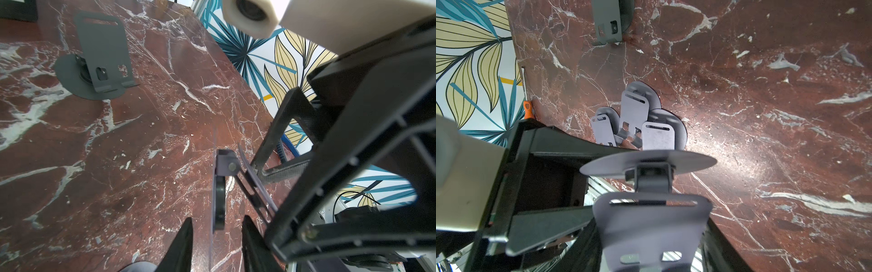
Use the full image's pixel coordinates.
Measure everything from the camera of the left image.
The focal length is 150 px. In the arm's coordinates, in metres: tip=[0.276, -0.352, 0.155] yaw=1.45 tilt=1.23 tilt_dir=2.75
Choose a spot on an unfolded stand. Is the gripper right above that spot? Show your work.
Unfolded stand: pixel (98, 58)
Going straight down, the gripper lands at: (217, 221)
Offset right in the image ≈ -0.127 m
Offset up in the image ≈ 0.172 m
Image right, in the arm's axes = (cos(yaw), sin(yaw)) = (cos(1.45), sin(1.45)) = (0.121, 0.993)
Image up, in the arm's axes = (-sin(yaw), cos(yaw)) = (-0.993, 0.121)
Move = offset right × image right + offset up × image up = -0.127 × (0.121, 0.993) + 0.172 × (-0.993, 0.121) = (-0.186, -0.105) m
Goal = tip + move = (0.276, -0.352) + (-0.186, -0.105) = (0.090, -0.457) m
Length of the move = √((-0.186)² + (-0.105)²) = 0.214 m
Lined up (within 0.02 m)? 0.214 ≥ 0.02, so no
